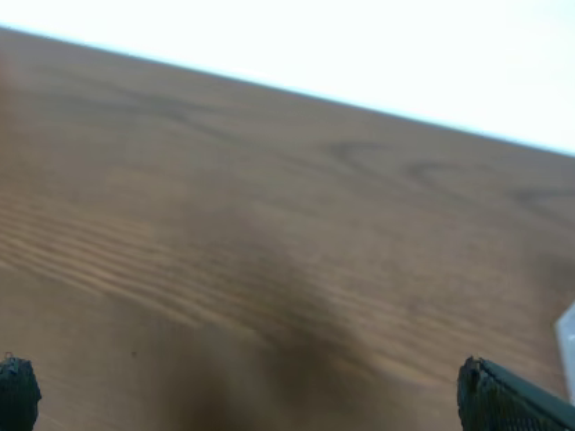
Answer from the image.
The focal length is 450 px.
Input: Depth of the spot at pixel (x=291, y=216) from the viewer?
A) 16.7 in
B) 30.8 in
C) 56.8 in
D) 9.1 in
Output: A
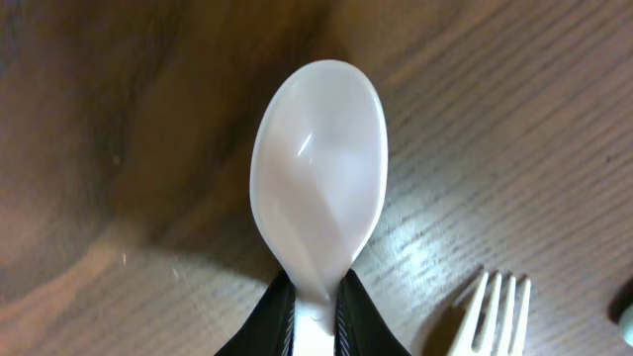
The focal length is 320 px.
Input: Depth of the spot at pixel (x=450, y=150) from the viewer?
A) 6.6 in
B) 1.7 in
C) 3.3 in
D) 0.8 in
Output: C
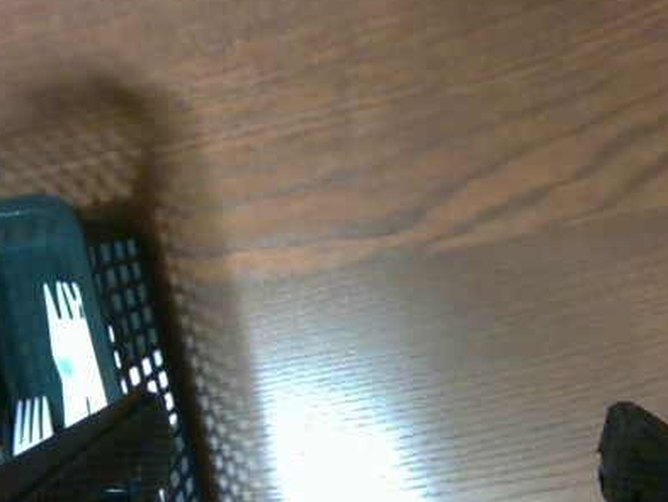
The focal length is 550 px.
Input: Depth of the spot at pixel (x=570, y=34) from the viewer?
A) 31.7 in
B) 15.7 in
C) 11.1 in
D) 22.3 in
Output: C
